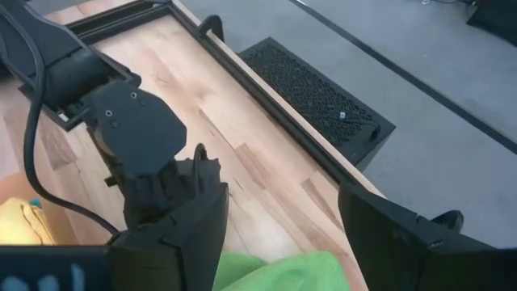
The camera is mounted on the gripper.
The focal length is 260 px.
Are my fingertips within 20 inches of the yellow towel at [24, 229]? yes
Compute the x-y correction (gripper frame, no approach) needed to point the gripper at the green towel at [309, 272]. 2.1 inches right, then 8.1 inches down
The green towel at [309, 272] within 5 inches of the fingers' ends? no
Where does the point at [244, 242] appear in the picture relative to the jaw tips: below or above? below
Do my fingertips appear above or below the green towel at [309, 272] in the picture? above
